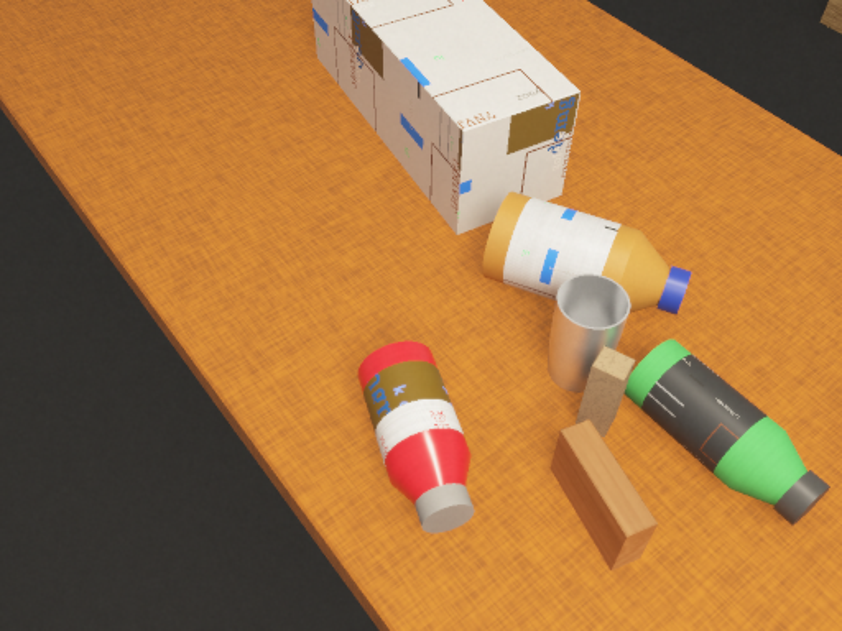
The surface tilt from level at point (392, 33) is 1 deg.
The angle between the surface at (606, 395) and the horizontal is 90 deg.
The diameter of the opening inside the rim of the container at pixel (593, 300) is 4.1 cm.
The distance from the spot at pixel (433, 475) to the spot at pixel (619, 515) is 9.9 cm.
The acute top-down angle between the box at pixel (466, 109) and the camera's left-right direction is 62 deg.
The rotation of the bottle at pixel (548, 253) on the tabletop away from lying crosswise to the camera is 24 deg.
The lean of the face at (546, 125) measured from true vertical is 0 deg.
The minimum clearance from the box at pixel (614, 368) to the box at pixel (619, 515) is 2.1 cm.
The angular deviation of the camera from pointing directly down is 39 deg.
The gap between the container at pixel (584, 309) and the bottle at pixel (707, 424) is 1.7 cm.
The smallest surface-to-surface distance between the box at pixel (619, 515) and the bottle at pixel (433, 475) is 4.9 cm.
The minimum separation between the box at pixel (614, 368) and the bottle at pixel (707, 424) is 0.8 cm.
